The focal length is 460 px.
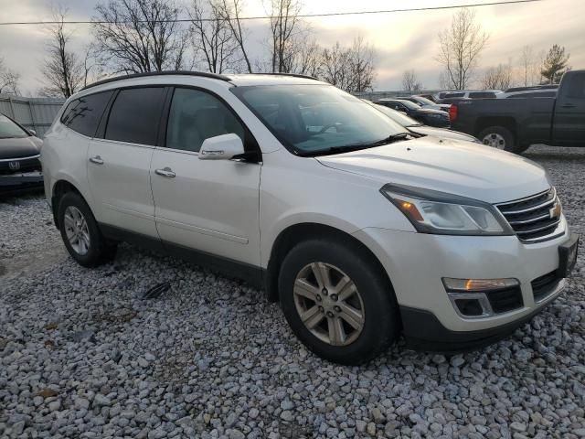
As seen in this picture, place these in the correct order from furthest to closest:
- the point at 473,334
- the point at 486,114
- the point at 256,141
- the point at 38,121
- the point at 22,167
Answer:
the point at 38,121 > the point at 486,114 > the point at 22,167 > the point at 256,141 > the point at 473,334

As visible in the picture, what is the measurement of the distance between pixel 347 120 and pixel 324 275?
4.60 ft

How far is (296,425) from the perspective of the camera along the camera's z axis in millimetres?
2387

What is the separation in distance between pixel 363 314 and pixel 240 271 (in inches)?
40.8

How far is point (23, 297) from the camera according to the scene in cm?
409

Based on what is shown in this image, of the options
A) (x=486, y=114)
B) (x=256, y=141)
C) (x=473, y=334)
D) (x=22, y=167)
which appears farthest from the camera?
(x=486, y=114)

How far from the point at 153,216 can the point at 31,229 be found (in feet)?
12.5

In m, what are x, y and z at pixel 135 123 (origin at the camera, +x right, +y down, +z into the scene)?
(-1.34, -0.82, 3.93)

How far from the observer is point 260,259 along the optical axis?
3.07 m

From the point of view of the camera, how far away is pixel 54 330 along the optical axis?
3.47 m

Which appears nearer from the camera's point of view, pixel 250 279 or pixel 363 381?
pixel 363 381

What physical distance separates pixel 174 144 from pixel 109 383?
69.4 inches

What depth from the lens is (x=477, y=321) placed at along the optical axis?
7.69ft

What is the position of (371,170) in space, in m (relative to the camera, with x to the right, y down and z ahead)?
(0.45, -0.28, 2.60)

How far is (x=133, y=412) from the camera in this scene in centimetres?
252

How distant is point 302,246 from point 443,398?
1.14 metres

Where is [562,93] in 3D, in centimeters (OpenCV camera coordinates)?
(562, -262, 959)

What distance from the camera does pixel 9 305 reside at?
396 cm

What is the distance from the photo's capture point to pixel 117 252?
5023mm

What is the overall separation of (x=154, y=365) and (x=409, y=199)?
1.91 m

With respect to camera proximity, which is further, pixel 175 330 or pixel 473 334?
pixel 175 330

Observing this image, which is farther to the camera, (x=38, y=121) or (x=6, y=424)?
(x=38, y=121)

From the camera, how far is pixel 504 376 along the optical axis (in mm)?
2648
